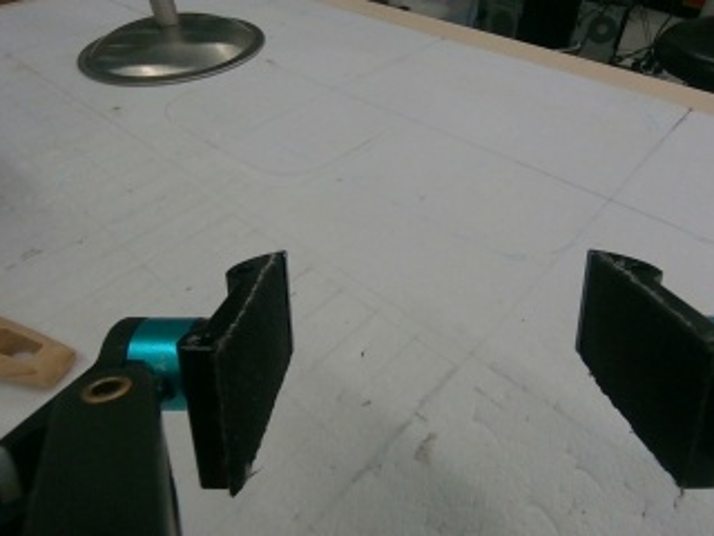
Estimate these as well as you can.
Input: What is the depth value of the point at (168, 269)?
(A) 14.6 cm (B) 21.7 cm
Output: (B)
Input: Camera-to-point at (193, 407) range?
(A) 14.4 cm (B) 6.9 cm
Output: (B)
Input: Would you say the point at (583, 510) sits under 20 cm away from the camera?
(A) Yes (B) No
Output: (A)
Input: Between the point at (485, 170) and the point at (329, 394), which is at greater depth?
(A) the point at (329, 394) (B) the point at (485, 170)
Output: (B)
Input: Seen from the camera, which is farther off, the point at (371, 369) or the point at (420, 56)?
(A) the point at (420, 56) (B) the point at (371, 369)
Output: (A)
